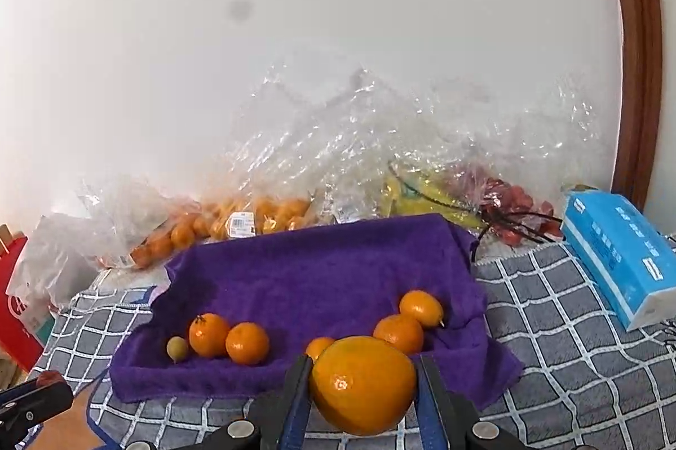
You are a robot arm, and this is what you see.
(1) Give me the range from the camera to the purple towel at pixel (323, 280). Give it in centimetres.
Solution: 38.7 centimetres
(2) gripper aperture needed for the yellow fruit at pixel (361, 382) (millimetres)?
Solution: 32 millimetres
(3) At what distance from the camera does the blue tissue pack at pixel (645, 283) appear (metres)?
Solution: 0.231 metres
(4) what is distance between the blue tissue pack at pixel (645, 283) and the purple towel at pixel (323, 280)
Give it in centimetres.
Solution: 33.2 centimetres
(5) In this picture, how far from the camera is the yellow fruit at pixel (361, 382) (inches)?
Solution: 3.9 inches
